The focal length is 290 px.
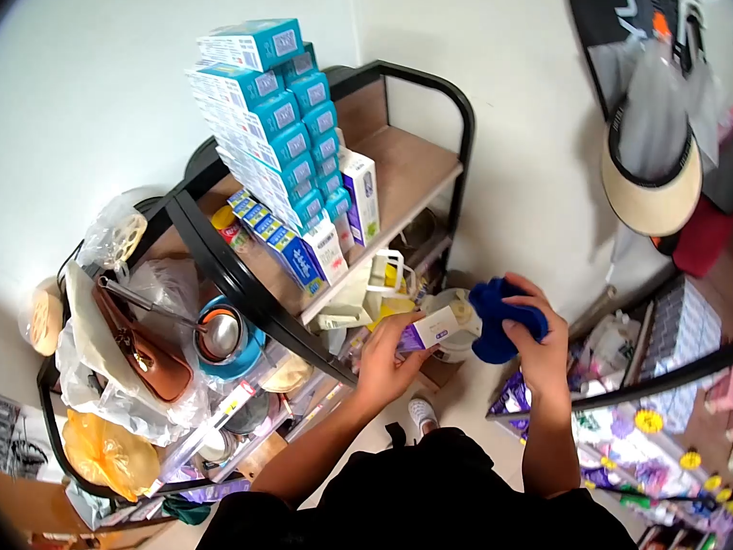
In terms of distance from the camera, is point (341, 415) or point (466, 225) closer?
point (341, 415)

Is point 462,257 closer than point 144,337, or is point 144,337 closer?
point 144,337

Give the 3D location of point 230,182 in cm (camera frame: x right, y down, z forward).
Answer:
(-31.1, -20.6, 59.3)

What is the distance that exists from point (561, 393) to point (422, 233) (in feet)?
2.969

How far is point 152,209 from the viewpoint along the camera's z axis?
20.25 inches

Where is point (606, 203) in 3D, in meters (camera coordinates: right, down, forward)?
(0.593, -0.173, 0.531)

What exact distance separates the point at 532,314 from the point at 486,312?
0.058 metres

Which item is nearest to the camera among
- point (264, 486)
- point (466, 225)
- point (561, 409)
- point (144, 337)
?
point (561, 409)

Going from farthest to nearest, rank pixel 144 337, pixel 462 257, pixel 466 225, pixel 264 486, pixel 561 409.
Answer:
pixel 462 257
pixel 466 225
pixel 144 337
pixel 264 486
pixel 561 409

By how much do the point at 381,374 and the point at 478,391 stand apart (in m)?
1.298

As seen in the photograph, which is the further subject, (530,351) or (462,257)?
(462,257)

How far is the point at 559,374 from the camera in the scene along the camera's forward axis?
28.2 centimetres

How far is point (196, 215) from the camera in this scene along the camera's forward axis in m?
0.485

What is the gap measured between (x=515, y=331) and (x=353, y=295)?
0.482 m

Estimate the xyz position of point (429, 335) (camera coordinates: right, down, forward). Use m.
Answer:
(0.073, 0.071, 0.336)

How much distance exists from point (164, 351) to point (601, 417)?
1.082m

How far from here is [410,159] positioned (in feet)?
2.646

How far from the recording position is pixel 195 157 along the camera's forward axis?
600mm

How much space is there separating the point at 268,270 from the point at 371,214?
0.946ft

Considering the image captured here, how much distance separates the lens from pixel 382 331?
0.378 meters

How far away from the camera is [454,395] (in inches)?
57.18

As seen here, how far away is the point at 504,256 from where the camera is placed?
3.600 feet

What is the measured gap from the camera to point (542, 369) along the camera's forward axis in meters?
0.289
